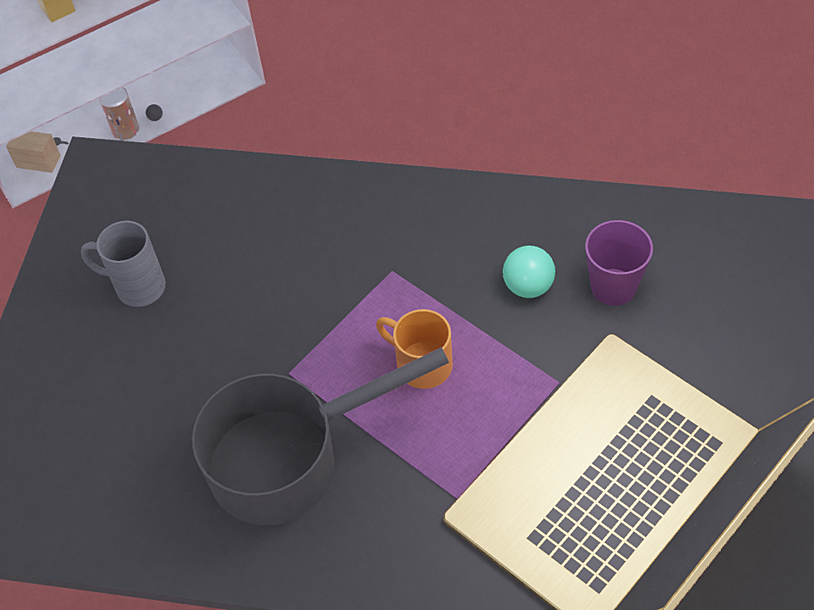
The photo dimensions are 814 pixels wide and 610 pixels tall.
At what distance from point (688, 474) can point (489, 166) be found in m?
1.373

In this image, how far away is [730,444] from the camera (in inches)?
63.48

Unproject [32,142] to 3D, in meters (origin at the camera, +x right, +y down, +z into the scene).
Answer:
(-0.848, -0.368, 2.862)

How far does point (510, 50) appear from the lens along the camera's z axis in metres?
3.043

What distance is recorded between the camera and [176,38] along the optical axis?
9.363 feet

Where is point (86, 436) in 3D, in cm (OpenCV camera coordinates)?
(-42.7, 17.6, 168.7)

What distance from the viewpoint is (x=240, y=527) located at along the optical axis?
160.2cm

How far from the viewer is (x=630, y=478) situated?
62.73 inches

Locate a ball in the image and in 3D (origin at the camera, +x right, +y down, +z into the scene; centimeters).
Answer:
(528, 271), at (16.5, -4.5, 171.3)

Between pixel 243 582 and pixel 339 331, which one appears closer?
pixel 243 582

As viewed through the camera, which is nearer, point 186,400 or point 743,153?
point 186,400

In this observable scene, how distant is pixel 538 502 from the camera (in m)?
1.583

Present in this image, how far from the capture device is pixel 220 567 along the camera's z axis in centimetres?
157.4

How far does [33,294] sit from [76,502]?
0.348 metres

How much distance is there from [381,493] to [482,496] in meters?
0.131

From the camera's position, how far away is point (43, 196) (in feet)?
9.435

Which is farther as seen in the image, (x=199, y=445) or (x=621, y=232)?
(x=621, y=232)

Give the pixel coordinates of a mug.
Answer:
[134,273]

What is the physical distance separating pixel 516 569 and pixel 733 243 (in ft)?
1.931
